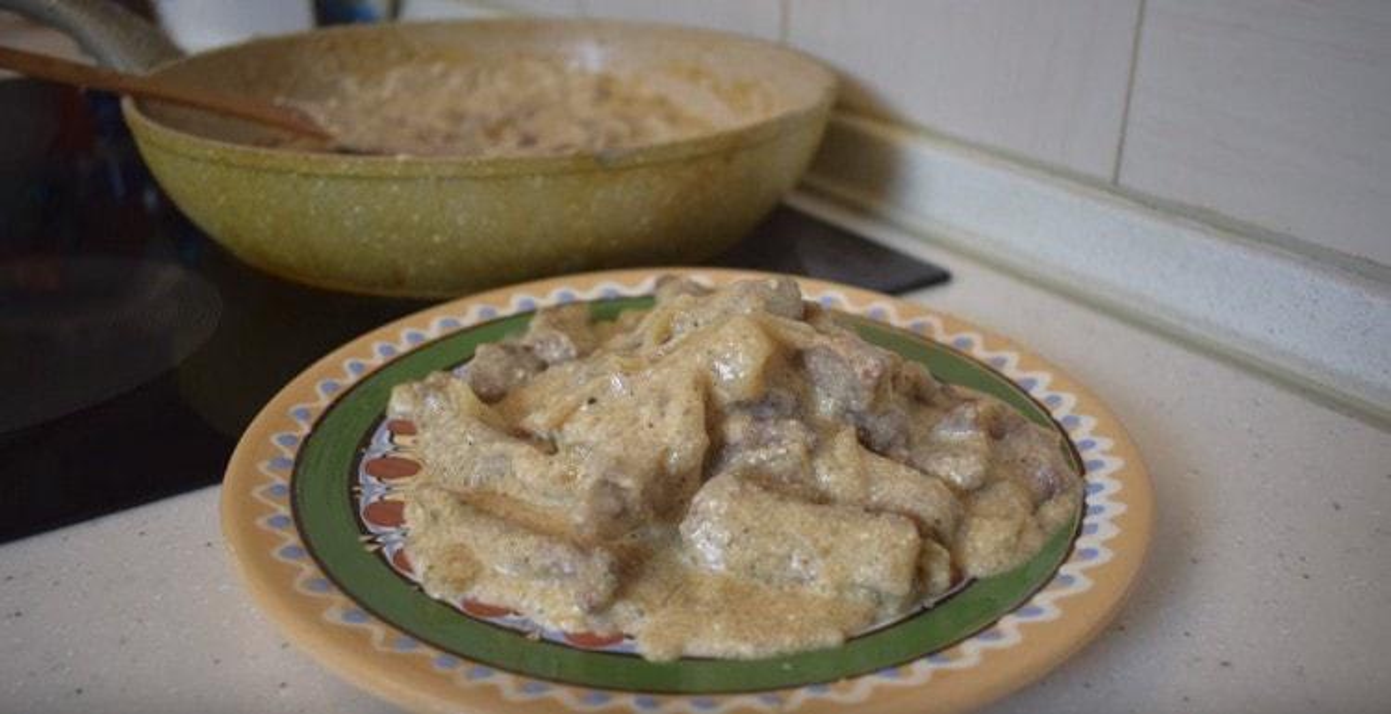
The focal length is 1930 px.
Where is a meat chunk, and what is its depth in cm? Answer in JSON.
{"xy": [802, 542], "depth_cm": 45.8}
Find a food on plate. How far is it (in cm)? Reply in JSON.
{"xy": [718, 473], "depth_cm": 48.7}
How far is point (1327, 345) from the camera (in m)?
0.581
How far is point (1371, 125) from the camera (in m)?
0.554
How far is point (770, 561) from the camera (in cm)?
45.8
